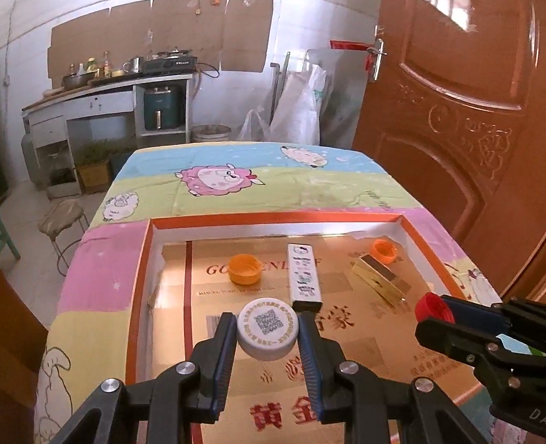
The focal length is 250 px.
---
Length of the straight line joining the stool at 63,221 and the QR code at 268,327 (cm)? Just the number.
114.6
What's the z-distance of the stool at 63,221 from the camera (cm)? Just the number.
82.1
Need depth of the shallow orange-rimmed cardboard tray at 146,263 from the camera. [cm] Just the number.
19.9
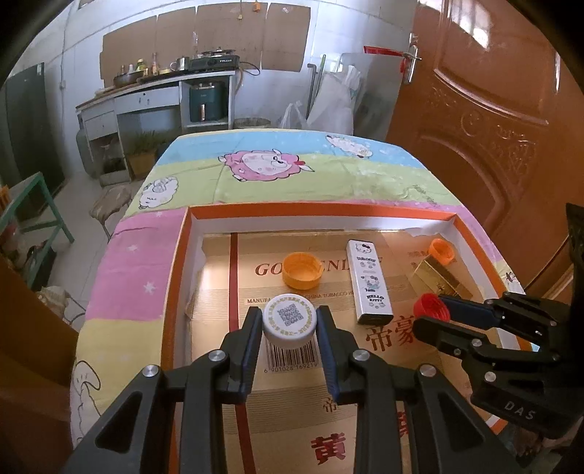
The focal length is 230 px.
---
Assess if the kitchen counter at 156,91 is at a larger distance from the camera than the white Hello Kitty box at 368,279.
yes
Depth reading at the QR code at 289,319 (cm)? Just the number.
11.5
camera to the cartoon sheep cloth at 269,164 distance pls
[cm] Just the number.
30.3
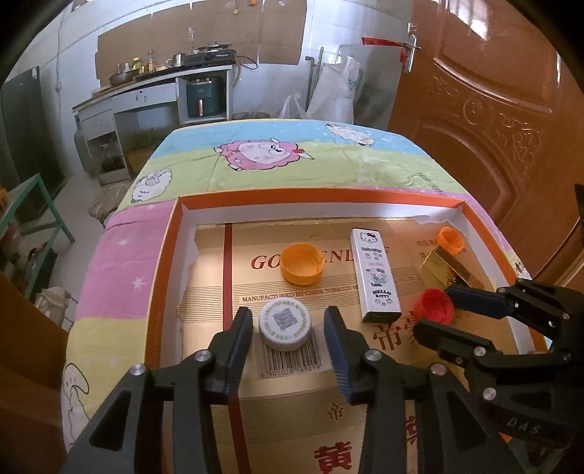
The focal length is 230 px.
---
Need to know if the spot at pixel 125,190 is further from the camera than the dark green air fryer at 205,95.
no
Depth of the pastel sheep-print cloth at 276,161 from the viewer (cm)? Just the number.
27.1
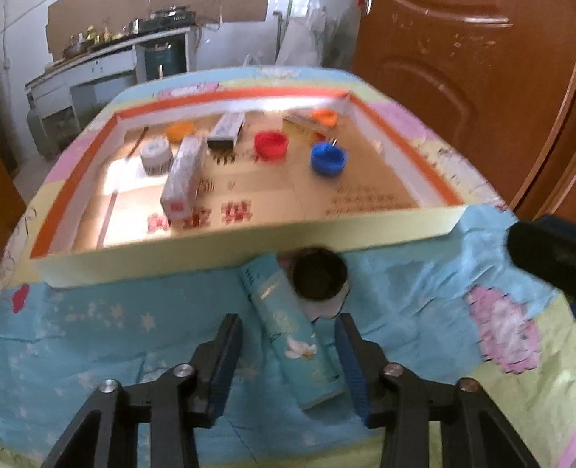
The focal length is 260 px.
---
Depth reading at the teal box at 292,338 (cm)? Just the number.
11.5
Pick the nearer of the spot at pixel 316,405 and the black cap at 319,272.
spot at pixel 316,405
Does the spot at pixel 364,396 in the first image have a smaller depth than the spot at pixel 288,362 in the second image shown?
yes
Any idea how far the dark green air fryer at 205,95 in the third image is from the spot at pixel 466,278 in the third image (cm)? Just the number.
161.0
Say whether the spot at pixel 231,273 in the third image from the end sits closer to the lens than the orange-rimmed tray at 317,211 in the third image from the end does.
yes
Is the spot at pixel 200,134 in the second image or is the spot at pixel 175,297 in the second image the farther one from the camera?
spot at pixel 200,134 in the second image
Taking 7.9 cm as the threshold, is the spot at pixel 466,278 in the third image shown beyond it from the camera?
yes
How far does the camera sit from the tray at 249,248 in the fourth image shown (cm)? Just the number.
13.9
